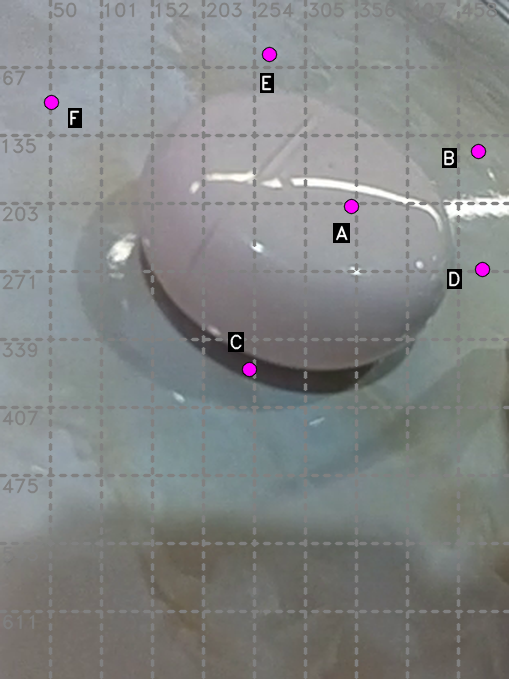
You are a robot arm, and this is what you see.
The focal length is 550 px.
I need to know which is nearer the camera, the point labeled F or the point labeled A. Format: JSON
{"value": "point labeled A"}
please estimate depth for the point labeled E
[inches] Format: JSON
{"value_in": 5.2}
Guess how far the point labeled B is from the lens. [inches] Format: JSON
{"value_in": 5.5}
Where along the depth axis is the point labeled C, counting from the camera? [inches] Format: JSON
{"value_in": 3.1}
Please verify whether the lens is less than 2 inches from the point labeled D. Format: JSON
{"value": false}
